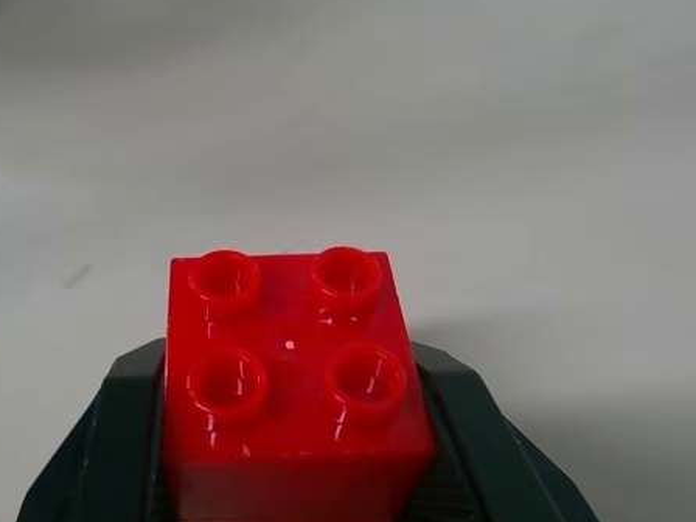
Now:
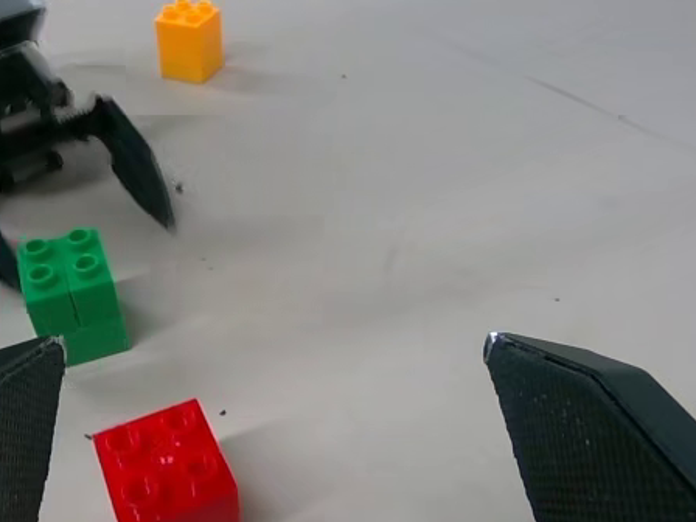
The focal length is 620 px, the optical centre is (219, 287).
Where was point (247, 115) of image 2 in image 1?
out of view
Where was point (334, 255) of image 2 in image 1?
[497, 39]
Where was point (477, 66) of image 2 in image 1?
out of view
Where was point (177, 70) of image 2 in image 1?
out of view
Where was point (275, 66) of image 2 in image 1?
out of view
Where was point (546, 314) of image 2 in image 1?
out of view
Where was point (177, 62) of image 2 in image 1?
out of view
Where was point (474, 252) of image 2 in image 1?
out of view
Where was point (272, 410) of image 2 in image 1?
hidden
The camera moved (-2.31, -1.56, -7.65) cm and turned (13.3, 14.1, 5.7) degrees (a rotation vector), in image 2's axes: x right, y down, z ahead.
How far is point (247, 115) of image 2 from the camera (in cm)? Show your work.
In image 1: out of view, so can't triangulate
Estimated depth ~ 34.5 cm
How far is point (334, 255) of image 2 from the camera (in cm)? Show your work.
In image 1: (497, 39)
Lens distortion: small
Without the rotation = (497, 39) rotated by (-13.3, -14.1, -5.7) degrees = (302, 190)
Disparity in y = 190 - 255 = -65 px
Pixels from centre = 190 - 287 = -97 px
Depth = (focal length * move down - pixels from centre * move ahead) / disparity = (620 * (-1.56) - (-97) * (-7.65)) / (-65) = (-967.2 - 742.05) / (-65) = -1709.25 / (-65) = 26.3 cm
